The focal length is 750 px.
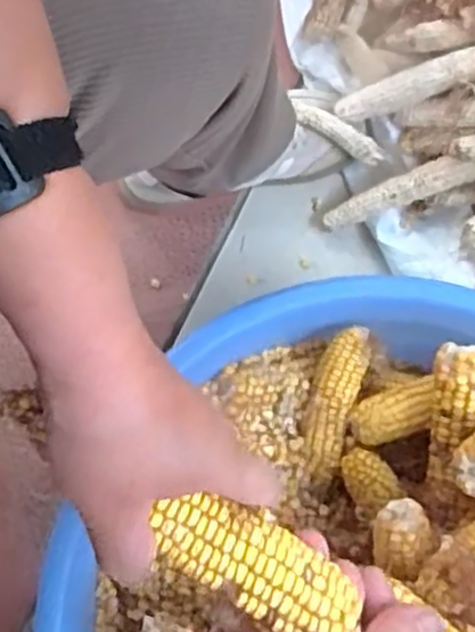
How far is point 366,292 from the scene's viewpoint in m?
0.593

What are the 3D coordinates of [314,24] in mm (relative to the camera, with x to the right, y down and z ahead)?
(79, -301, 741)

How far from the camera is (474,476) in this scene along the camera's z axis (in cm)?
49.8

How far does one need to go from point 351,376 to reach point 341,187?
260 millimetres

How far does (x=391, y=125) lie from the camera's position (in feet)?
2.401

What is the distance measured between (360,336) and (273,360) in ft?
0.236

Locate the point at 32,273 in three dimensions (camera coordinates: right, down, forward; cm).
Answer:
(-7.6, -1.6, 27.0)

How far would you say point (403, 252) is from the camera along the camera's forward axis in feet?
2.432

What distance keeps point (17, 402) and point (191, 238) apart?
44.9 cm

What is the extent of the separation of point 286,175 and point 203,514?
0.479 meters

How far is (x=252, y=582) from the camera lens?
33.2 cm

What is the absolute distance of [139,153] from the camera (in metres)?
0.384

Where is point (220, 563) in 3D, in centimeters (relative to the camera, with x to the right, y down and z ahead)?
(-0.8, 10.1, 33.0)

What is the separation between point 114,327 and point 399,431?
0.362 m

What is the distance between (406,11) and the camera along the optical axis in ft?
2.396

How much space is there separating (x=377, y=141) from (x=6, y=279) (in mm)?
552

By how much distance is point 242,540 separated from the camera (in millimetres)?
333

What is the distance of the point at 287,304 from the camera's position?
591 mm
